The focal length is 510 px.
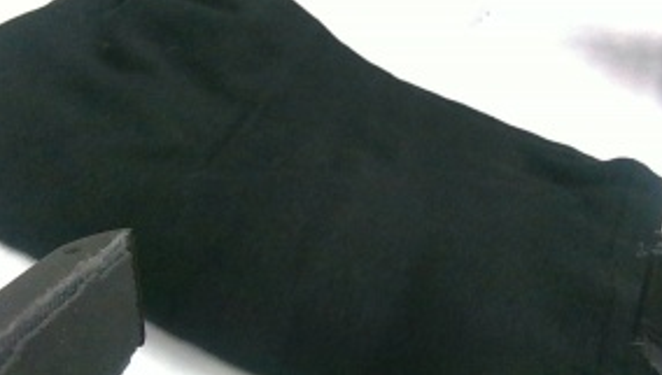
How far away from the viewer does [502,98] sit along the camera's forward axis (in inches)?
10.97

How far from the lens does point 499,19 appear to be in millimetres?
321

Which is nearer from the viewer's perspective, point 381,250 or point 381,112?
point 381,250

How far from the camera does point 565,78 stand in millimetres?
295

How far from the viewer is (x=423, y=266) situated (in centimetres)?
20.4

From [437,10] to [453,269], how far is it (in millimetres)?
184

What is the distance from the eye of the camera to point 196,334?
7.02 inches

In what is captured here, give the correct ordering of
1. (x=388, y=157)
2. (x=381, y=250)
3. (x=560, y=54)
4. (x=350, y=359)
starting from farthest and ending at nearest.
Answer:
(x=560, y=54)
(x=388, y=157)
(x=381, y=250)
(x=350, y=359)

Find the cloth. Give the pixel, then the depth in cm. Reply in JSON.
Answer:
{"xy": [315, 203], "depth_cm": 21.7}

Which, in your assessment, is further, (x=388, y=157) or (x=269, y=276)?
(x=388, y=157)

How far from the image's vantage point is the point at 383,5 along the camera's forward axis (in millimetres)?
315

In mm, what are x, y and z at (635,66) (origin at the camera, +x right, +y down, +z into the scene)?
(188, -75, 310)

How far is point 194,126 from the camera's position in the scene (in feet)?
0.772

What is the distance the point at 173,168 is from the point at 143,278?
0.170ft

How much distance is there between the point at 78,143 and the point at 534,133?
21.7cm

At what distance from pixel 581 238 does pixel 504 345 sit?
6.9 cm

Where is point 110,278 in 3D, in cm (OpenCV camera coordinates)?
(-3.3, 1.4, 7.7)

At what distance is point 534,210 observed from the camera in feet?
0.750
